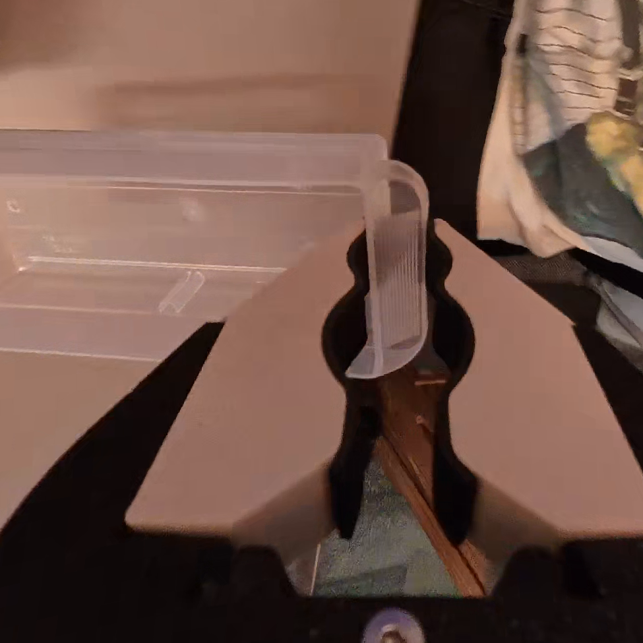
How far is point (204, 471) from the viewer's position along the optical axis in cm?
7.5

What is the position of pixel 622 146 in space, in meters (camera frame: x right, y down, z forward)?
(0.195, -0.113, 0.309)

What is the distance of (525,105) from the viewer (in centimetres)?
36.4

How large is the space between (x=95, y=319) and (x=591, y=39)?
330 mm

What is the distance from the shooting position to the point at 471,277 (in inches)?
4.15

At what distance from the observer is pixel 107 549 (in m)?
0.068

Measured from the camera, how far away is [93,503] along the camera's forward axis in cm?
7.3

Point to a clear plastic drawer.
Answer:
[93, 236]

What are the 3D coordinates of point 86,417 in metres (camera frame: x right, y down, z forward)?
(-0.141, 0.057, 0.361)

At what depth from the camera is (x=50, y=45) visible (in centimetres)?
27.1

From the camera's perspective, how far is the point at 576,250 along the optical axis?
50.4 centimetres

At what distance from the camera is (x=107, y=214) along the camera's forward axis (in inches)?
7.49

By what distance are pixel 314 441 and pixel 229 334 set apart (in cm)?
2.9
